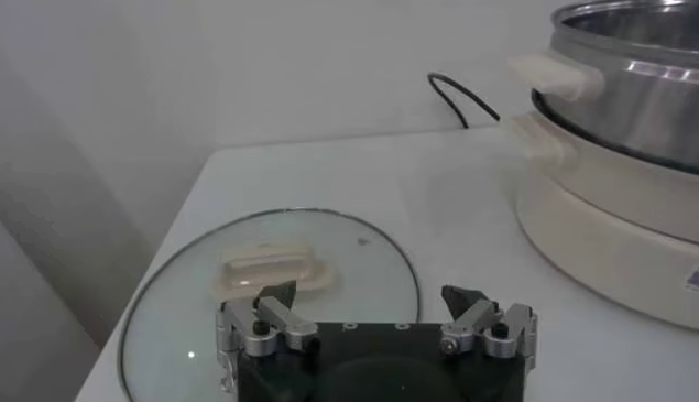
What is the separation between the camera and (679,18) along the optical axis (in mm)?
380

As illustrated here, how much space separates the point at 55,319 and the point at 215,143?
1.358 feet

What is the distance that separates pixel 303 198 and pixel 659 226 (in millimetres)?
378

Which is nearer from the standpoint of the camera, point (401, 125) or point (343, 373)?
point (343, 373)

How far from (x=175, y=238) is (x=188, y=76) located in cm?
27.1

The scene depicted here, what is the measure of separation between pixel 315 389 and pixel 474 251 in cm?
32.0

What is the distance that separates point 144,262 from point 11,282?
22.8 centimetres

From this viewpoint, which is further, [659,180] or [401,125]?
[401,125]

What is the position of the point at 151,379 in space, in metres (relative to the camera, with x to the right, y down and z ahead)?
(-0.160, 0.144, 0.289)

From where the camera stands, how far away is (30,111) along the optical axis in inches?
22.48

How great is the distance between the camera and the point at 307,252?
1.091 feet

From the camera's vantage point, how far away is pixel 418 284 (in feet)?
1.192

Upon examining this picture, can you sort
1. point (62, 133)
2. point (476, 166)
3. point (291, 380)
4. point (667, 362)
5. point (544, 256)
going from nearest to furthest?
point (291, 380), point (667, 362), point (544, 256), point (476, 166), point (62, 133)

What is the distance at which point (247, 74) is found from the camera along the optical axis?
0.570 meters

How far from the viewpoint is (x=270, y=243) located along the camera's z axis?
0.332 meters

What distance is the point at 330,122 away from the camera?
0.627 metres

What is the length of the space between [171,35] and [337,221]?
0.373m

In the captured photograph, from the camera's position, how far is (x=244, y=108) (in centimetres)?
60.0

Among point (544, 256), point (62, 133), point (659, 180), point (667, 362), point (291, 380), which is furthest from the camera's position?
point (62, 133)

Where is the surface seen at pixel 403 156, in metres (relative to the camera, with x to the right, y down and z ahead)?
(0.087, -0.071, 0.583)

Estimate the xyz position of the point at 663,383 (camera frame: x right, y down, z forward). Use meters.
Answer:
(0.242, 0.141, 0.275)

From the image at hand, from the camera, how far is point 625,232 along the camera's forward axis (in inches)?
11.66

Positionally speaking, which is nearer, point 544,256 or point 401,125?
point 544,256
